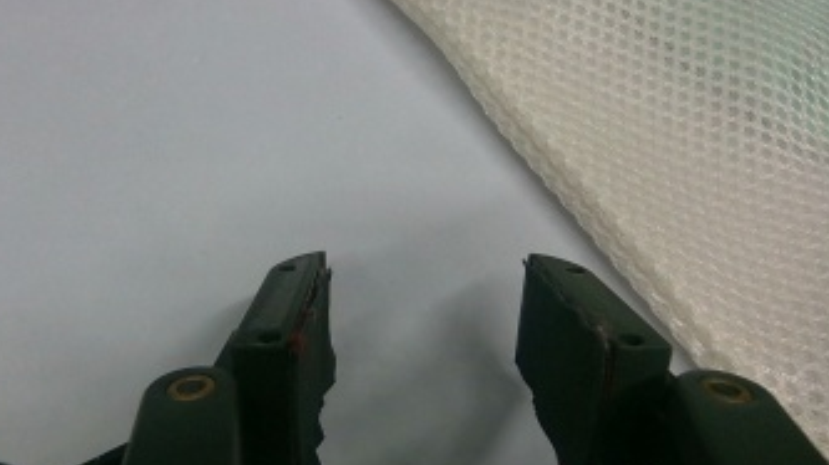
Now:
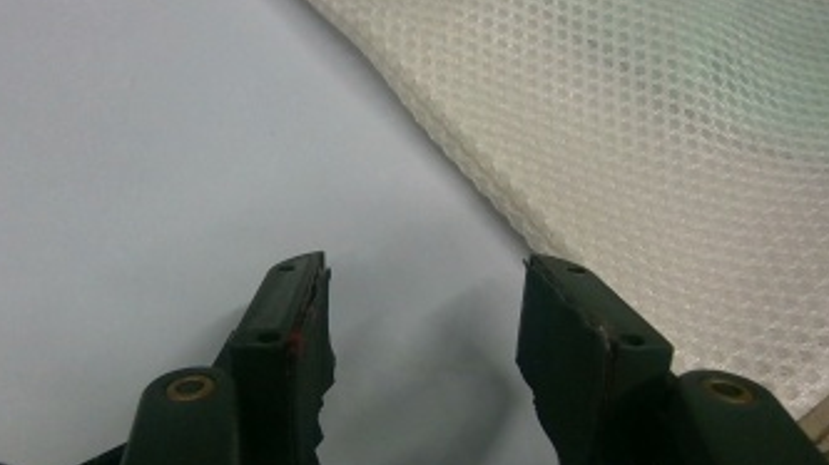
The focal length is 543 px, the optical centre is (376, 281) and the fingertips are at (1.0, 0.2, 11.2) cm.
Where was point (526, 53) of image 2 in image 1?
[601, 52]
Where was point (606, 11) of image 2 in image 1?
[684, 13]
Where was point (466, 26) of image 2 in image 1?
[543, 21]
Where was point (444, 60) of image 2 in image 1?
[518, 54]
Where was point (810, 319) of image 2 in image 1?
out of view
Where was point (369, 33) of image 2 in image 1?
[443, 23]
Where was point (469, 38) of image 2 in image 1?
[544, 33]
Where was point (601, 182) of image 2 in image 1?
[671, 186]
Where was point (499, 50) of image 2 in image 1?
[573, 48]
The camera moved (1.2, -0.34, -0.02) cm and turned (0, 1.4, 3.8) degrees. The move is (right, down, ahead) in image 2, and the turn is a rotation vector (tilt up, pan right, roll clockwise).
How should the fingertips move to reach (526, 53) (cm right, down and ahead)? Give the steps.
Match in image 1: (601, 52)
Lens distortion: small
With the camera's turn undone = (601, 52) rotated by (0, -1.4, -3.8) degrees = (570, 40)
Disparity in x = 570 - 526 = 44 px
Pixels from centre = 570 - 376 = 194 px
Depth = (focal length * move right - pixels from centre * move ahead) / disparity = (543 * 1.2 - 194 * (-0.02)) / 44 = (651.6 - (-3.88)) / 44 = 655.48 / 44 = 14.9 cm
Right of the camera = (x - centre x) * depth / focal length = (526 - 376) * 14.9 / 543 = 4.1 cm
Down from the camera = (y - centre y) * depth / focal length = (53 - 281) * 14.9 / 543 = -6.3 cm
Offset = (right, down, depth) - fingertips = (4.1, -6.3, 14.9) - (1.0, 0.2, 11.2) = (3.1, -6.5, 3.7) cm
Between the fingers? no
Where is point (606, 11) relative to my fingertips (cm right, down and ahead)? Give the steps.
Match in image 1: (684, 13)
Lens distortion: small
With the camera's turn undone = (684, 13) rotated by (0, -1.4, -3.8) degrees = (649, -3)
Disparity in x = 649 - 606 = 43 px
Pixels from centre = 649 - 376 = 273 px
Depth = (focal length * move right - pixels from centre * move ahead) / disparity = (543 * 1.2 - 273 * (-0.02)) / 43 = (651.6 - (-5.46)) / 43 = 657.06 / 43 = 15.3 cm
Right of the camera ≈ 6.6 cm
Down from the camera ≈ -7.7 cm
Offset = (right, down, depth) - fingertips = (6.6, -7.7, 15.3) - (1.0, 0.2, 11.2) = (5.6, -7.9, 4.1) cm
Between the fingers? no
